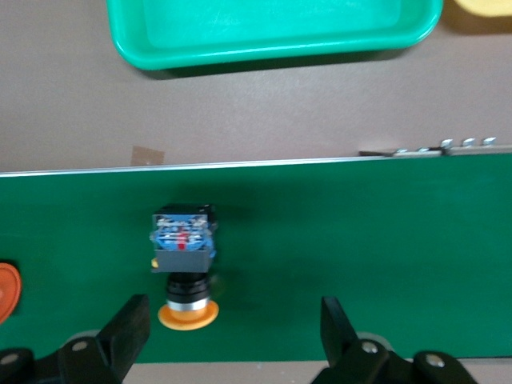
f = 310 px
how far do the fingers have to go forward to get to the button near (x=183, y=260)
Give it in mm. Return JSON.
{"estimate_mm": 24}

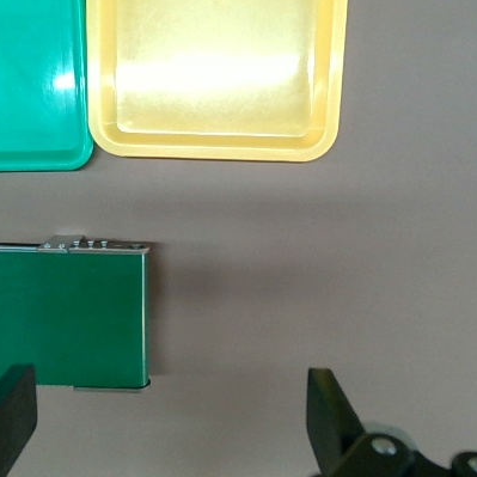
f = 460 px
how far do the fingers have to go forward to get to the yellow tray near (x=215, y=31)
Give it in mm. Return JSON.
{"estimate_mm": 361}

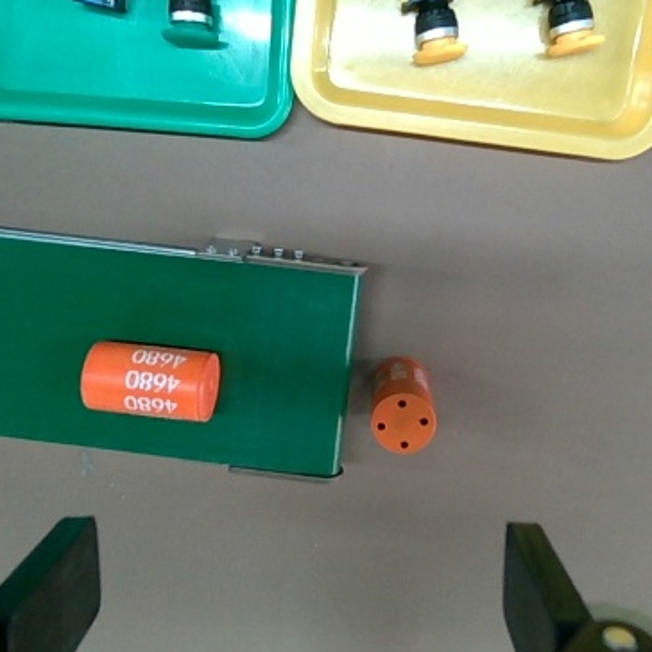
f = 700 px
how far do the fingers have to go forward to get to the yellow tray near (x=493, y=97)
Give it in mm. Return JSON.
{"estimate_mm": 359}

